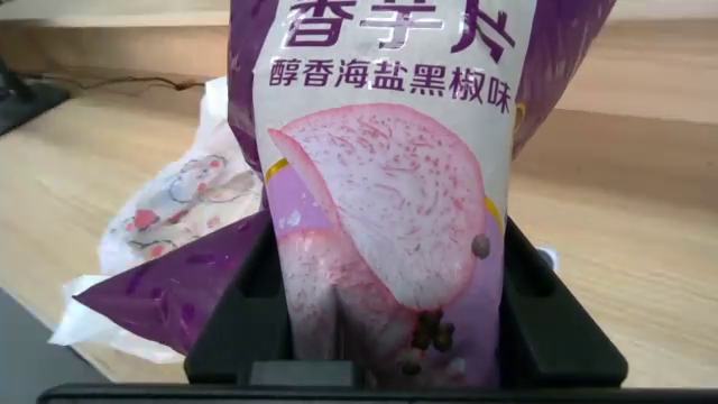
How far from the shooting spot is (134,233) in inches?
14.88

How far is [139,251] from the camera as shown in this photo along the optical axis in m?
0.354
